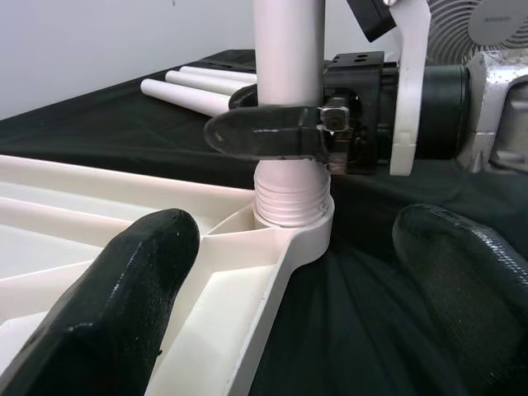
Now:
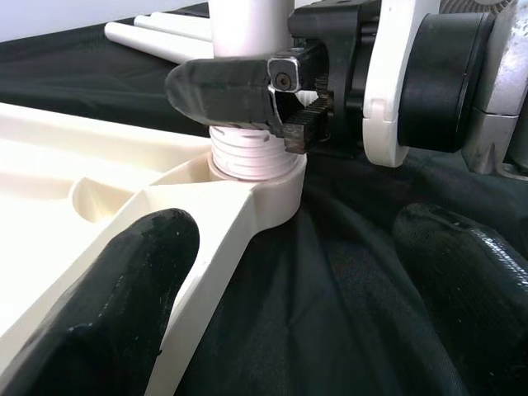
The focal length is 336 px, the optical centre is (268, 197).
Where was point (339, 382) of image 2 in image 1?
out of view
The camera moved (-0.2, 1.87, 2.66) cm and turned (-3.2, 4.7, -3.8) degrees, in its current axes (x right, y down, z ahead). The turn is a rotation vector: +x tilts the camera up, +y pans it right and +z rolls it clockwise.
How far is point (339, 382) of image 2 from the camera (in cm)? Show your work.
Same point in image 1: out of view, so can't triangulate
Depth ~ 13.9 cm
